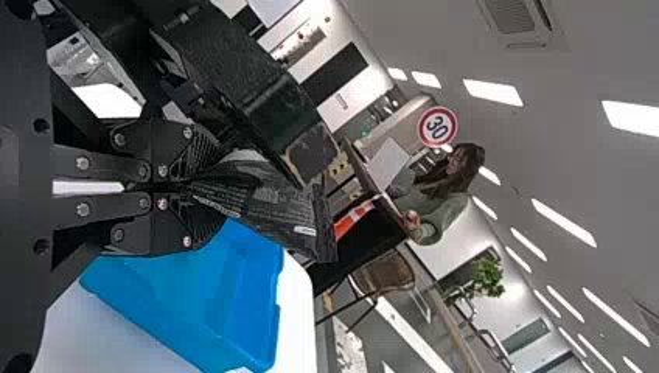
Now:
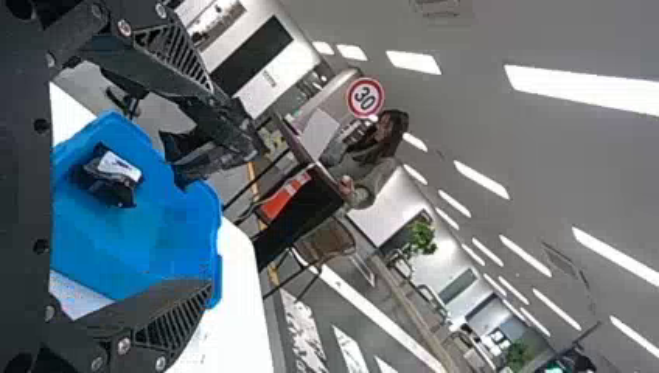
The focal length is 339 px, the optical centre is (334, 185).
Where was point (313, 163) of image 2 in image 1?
[379, 195]
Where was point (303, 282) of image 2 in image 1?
[358, 312]
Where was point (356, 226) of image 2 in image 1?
[417, 257]
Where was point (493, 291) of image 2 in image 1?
[570, 349]
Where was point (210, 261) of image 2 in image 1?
[269, 315]
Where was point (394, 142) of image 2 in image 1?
[467, 177]
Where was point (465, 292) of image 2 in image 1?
[534, 345]
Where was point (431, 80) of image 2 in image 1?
[512, 112]
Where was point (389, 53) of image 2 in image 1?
[466, 82]
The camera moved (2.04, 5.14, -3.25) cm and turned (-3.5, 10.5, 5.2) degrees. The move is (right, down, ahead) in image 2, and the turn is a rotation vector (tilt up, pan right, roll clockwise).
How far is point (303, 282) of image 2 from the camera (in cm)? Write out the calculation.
In image 1: (358, 312)
Lens distortion: small
Without the rotation = (358, 312) rotated by (3.5, -10.5, -5.2) degrees = (306, 289)
Disparity in y = 289 - 282 = 7 px, too small to triangulate
Estimated depth: about 339.2 cm
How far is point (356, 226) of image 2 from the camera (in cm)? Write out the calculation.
In image 1: (417, 257)
Lens distortion: small
Without the rotation = (417, 257) rotated by (3.5, -10.5, -5.2) degrees = (358, 229)
Disparity in y = 229 - 226 = 3 px, too small to triangulate
Estimated depth: about 741.7 cm
